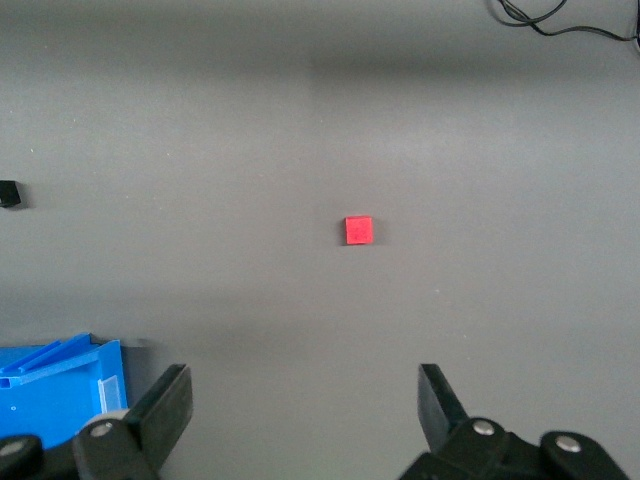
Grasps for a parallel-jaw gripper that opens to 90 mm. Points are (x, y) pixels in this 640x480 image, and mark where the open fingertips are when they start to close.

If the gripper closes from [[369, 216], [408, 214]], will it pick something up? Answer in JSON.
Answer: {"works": false, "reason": "finger_hits_object"}

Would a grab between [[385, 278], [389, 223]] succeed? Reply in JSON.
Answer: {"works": false, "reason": "misses"}

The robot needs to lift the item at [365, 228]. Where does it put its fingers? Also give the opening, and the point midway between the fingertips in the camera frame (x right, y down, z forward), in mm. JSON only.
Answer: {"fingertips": [[339, 230], [377, 228]], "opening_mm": 57, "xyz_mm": [53, -18, 579]}

